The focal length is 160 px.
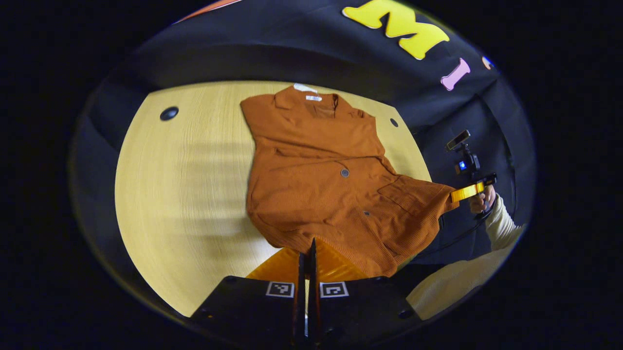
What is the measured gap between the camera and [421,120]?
26.29 inches

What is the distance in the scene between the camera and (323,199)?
0.963 feet

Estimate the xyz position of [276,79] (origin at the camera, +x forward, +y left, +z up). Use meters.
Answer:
(0.378, 0.105, 0.341)

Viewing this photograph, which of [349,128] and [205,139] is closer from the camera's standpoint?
[205,139]

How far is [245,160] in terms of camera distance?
28.4cm

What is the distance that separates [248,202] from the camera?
244 mm

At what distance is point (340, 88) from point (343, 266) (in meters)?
0.590

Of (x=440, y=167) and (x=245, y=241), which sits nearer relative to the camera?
(x=245, y=241)

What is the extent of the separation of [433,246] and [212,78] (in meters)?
1.010

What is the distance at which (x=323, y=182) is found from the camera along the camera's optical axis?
12.08 inches

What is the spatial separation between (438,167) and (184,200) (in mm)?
1075

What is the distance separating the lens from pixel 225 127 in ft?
0.947

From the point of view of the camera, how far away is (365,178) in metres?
0.359

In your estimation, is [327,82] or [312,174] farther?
[327,82]

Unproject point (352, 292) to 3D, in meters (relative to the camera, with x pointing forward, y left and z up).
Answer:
(0.054, -0.020, -0.064)

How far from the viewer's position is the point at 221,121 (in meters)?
0.288

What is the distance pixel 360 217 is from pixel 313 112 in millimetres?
315

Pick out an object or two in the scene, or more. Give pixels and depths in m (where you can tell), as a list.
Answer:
- wooden table [185, 184]: 0.221 m
- cream sleeve [501, 226]
- orange ribbed garment [321, 170]: 0.314 m
